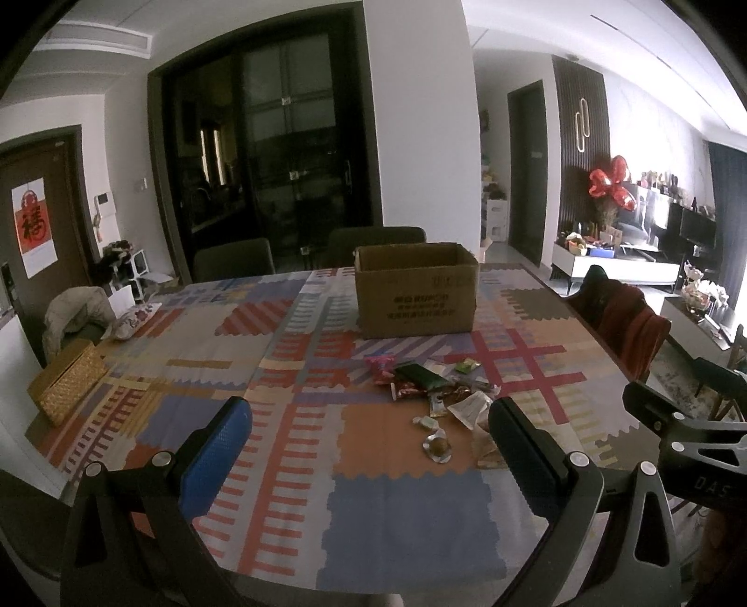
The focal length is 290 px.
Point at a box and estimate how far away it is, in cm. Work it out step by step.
Pixel: (413, 289)
Edge pixels: (357, 293), (476, 285)
Span in pixels = sqrt((476 - 357)^2 + (293 - 285)^2) = 119 px
True span: about 22.6 cm
Distance = focal length * true span / span in pixels = 290 * 22.6 / 119 = 55.1 cm
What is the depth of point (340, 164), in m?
1.53
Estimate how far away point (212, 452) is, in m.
0.08
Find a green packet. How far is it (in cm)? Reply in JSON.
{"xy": [413, 371], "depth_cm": 44.9}
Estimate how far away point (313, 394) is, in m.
0.46
